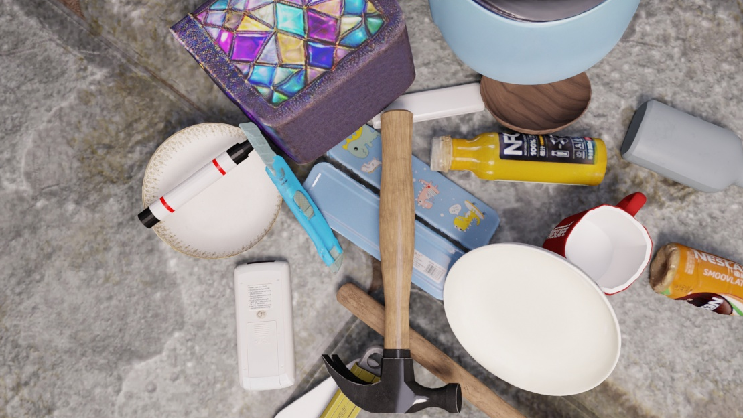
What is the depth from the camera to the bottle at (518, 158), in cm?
67.5
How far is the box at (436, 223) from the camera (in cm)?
67.6
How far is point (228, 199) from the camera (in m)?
0.63
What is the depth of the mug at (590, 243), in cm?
64.3
